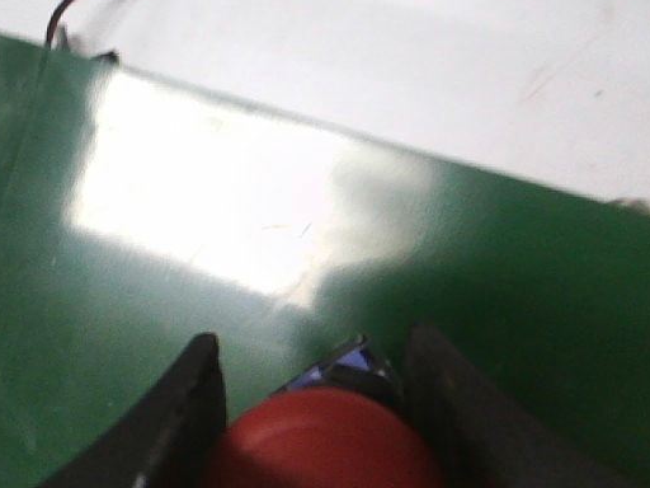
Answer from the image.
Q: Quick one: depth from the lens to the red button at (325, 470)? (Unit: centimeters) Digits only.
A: 8.4
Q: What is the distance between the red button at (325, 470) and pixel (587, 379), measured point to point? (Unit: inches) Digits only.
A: 4.9
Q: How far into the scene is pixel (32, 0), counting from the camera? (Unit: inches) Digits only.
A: 11.1
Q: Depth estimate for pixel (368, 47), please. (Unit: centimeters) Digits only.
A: 26.8
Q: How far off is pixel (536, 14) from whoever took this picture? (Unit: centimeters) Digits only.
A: 26.3
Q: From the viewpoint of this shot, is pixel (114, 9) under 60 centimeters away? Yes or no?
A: yes
